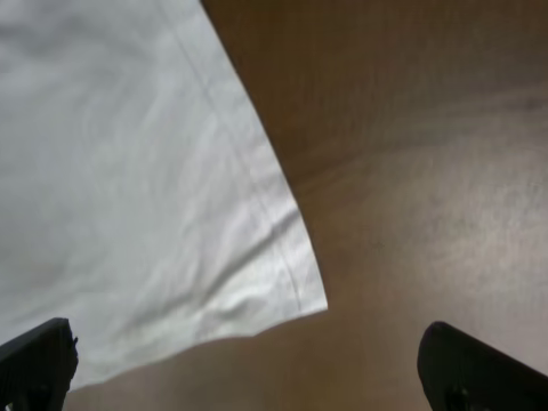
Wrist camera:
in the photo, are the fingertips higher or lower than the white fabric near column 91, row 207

Lower

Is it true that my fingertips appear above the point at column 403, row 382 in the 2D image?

Yes

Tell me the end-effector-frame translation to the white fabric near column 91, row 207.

Left: 0.103 metres, down: 0.032 metres, forward: 0.149 metres

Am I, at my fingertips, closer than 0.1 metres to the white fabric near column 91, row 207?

No

